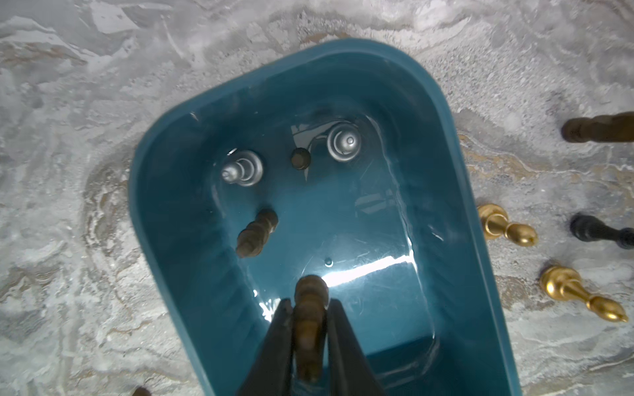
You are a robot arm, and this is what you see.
Question: Which has the larger depth value, point <336, 375> or point <255, 152>? Tell me briefly.
Answer: I think point <255, 152>.

Question: Taking 10 centimeters as the threshold, is point <54, 31> beyond it from the camera? Answer yes or no.
Answer: Yes.

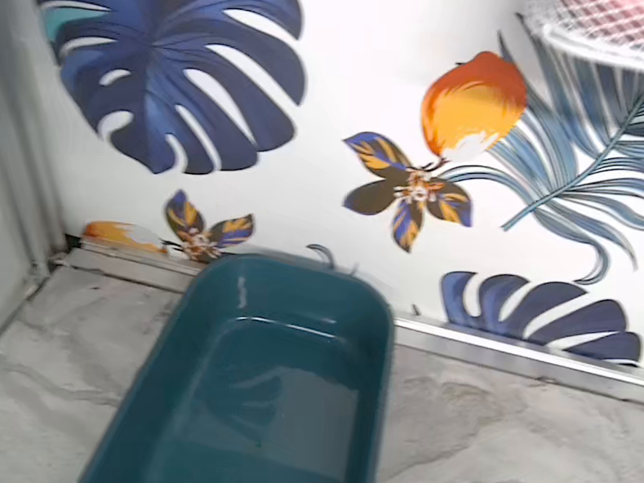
Question: Which has the larger depth value, point <41, 378> or point <91, 245>? Tell me briefly.
Answer: I think point <91, 245>.

Question: Taking 70 centimeters as the threshold, is point <477, 350> beyond it from the camera? Answer yes or no.
Answer: No.

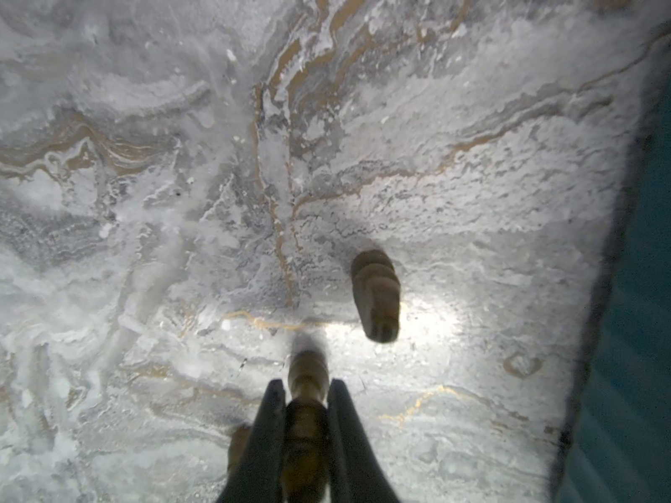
Question: Which has the larger depth value, point <388, 432> or point <225, 211>? Tell me briefly.
Answer: I think point <388, 432>.

Question: Taking 7 centimeters as the threshold, is point <179, 292> beyond it from the camera? Answer yes or no.
Answer: Yes.

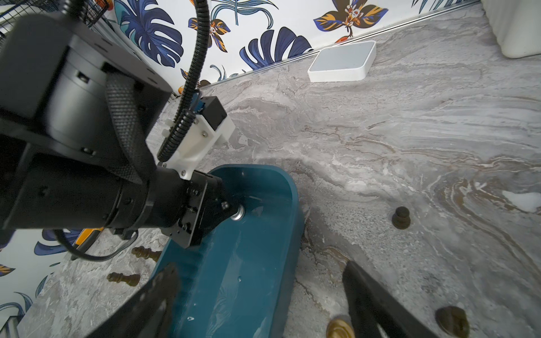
Question: Which has the larger depth value, point <152, 80> or point <92, 71>? Tell me briefly.
Answer: I think point <152, 80>.

Question: Taking 60 centimeters as the threshold, is point <425, 38> beyond it from the camera? Answer yes or no.
Answer: No.

